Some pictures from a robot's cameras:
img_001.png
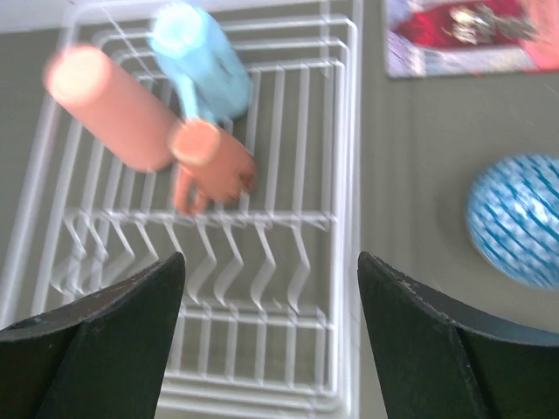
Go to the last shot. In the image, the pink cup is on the left.
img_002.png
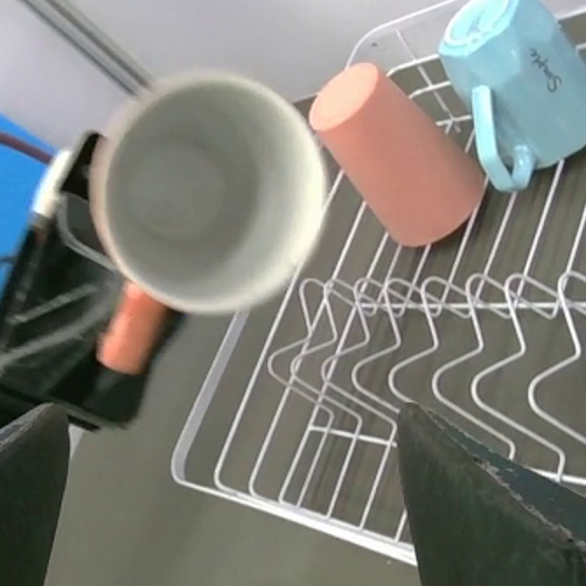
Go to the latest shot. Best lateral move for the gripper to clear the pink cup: left.
